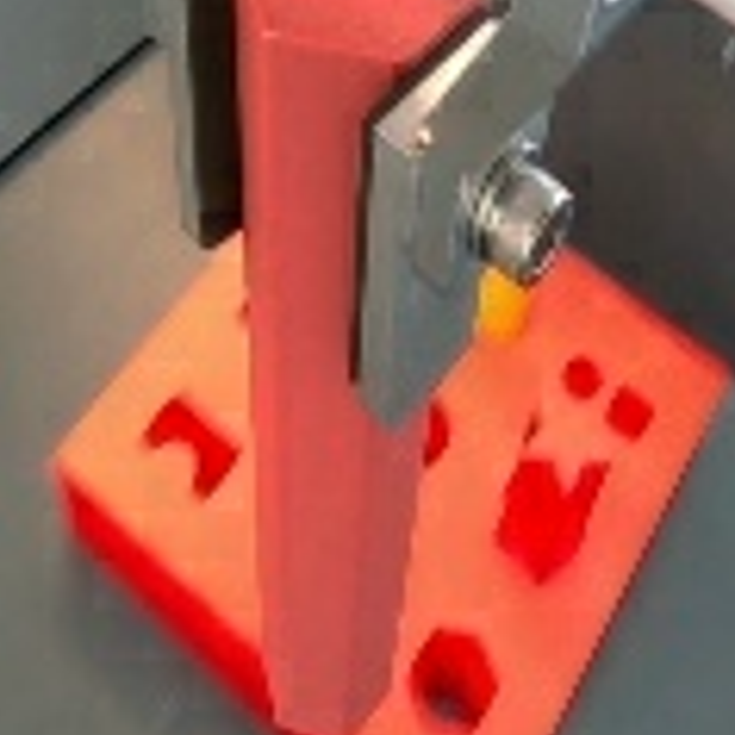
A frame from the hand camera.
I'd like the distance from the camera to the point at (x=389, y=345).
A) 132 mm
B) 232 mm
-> A)
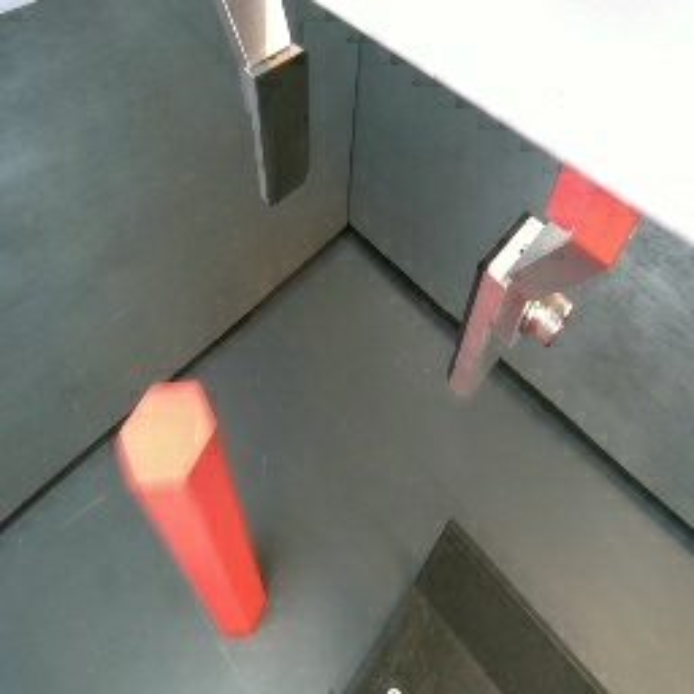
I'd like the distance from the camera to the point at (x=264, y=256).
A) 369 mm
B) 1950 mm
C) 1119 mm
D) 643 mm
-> A)
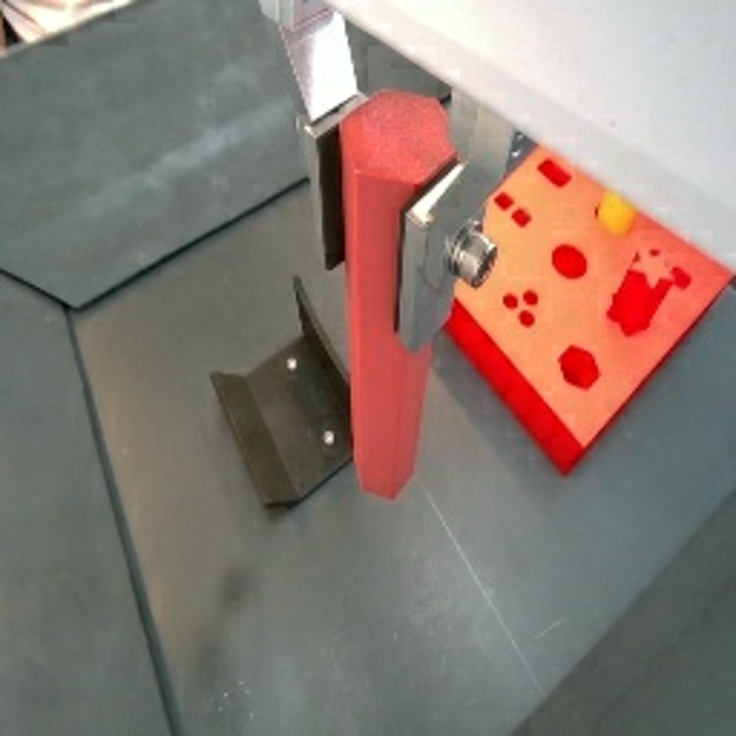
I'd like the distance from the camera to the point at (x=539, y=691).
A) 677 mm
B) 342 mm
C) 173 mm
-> B)
